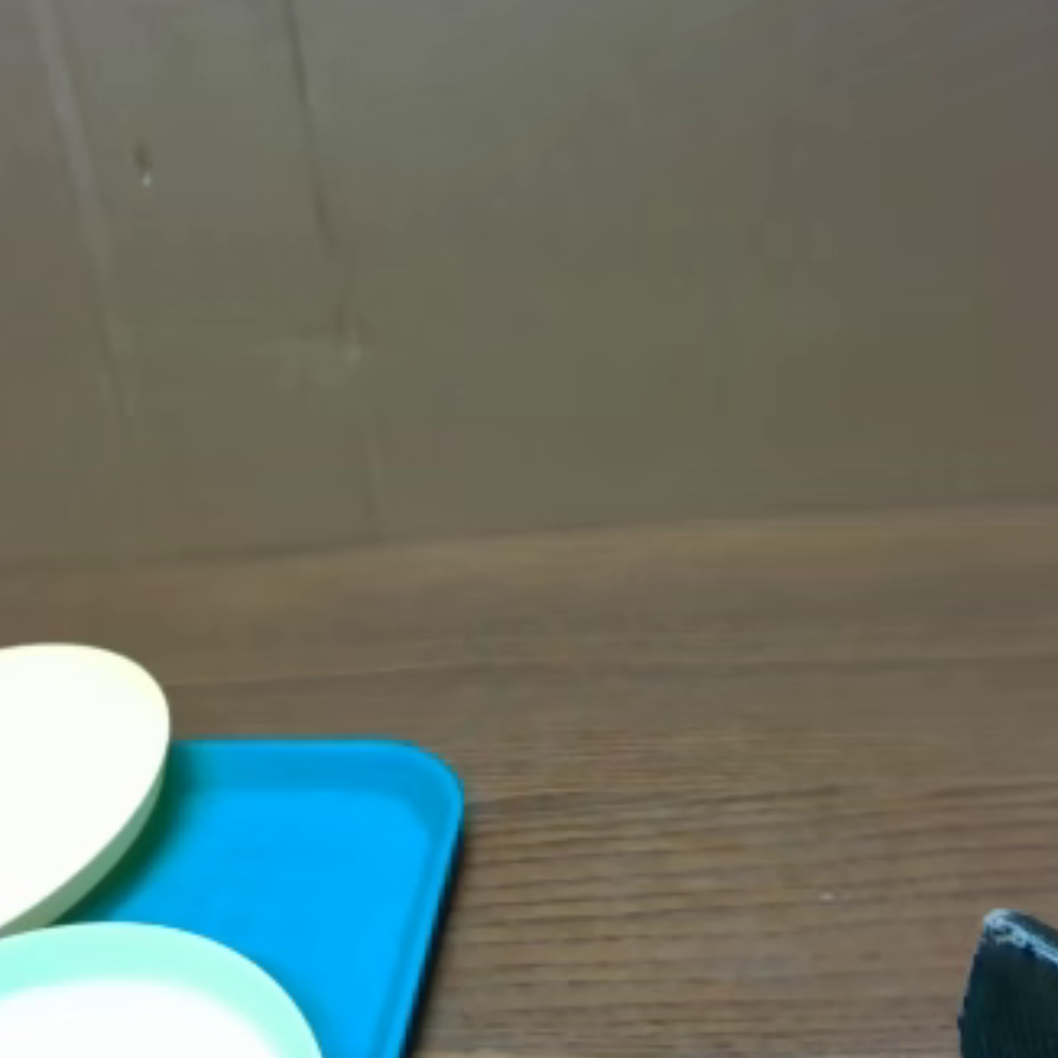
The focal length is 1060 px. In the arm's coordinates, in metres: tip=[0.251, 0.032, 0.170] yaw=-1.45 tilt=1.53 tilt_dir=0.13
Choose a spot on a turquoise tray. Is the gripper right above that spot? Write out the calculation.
Turquoise tray: at (293, 855)
Going straight down, the gripper lands: below the image
Gap right in the image ≈ -0.089 m
Gap up in the image ≈ 0.233 m
Image right, in the arm's axes = (cos(yaw), sin(yaw)) = (cos(-1.45), sin(-1.45)) = (0.121, -0.993)
Image up, in the arm's axes = (-sin(yaw), cos(yaw)) = (0.993, 0.121)
Move = gap right × image right + gap up × image up = -0.089 × (0.121, -0.993) + 0.233 × (0.993, 0.121) = (0.221, 0.117) m
Goal = tip + move = (0.251, 0.032) + (0.221, 0.117) = (0.472, 0.149) m
Distance to move = √(0.221² + 0.117²) = 0.250 m
Lined up (within 0.02 m)? 0.250 ≥ 0.02, so no
